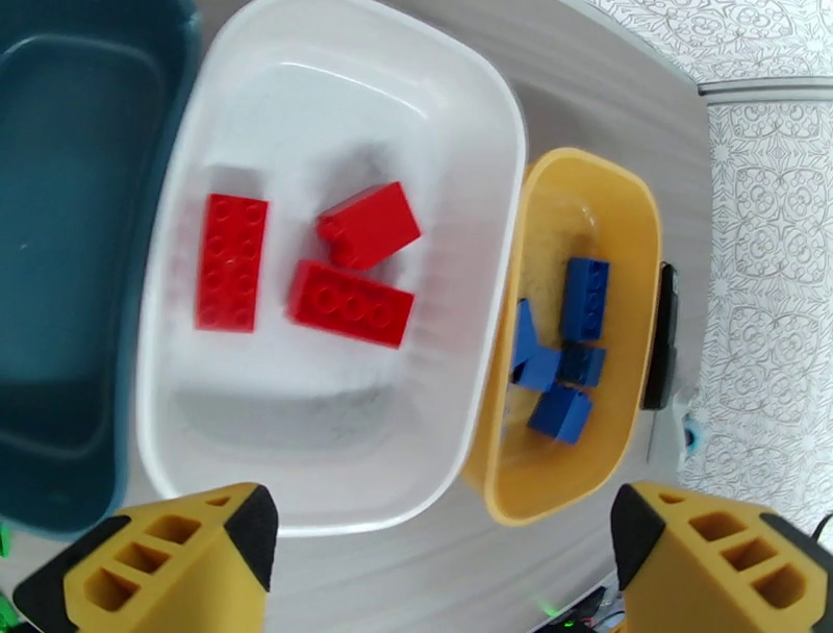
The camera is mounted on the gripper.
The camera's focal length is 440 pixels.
Input: Considering the yellow tub at <625, 187> and the teal tub at <62, 260>, which is closer to the gripper's fingertip position? Format: JSON
Output: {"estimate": "teal tub"}
Input: Which sideways direction, as seen in the image, moves the gripper toward the white tub at <500, 135>? Format: JSON
Output: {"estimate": "right"}
Input: With the teal tub at <62, 260> as the fixed target, is the white tub at <500, 135> moved down or up in the image? Format: JSON
Output: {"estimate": "down"}
